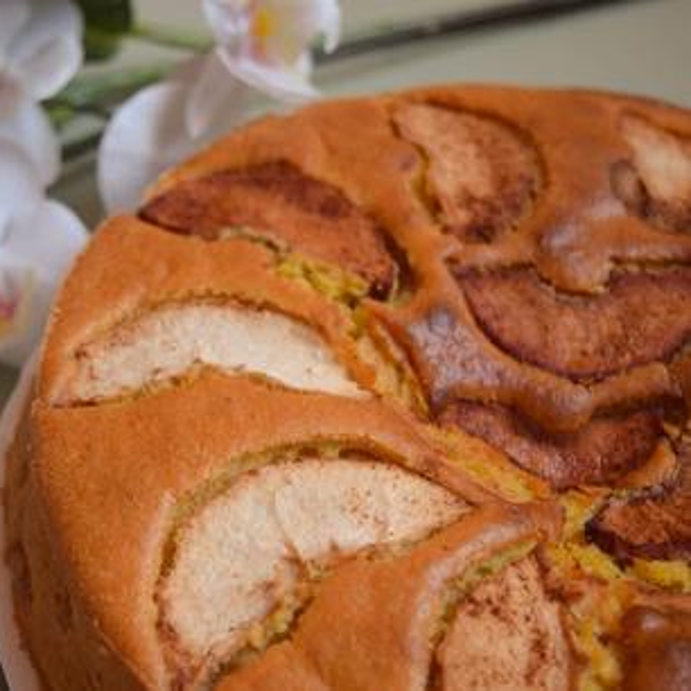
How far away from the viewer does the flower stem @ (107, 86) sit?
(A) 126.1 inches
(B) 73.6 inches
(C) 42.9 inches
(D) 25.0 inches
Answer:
D
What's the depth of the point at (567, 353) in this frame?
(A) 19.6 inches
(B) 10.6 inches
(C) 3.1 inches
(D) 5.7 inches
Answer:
A
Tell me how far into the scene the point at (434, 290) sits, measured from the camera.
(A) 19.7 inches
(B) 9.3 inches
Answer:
A
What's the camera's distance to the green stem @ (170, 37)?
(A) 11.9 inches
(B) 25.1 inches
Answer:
B
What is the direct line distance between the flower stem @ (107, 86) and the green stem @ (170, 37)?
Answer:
1.1 inches
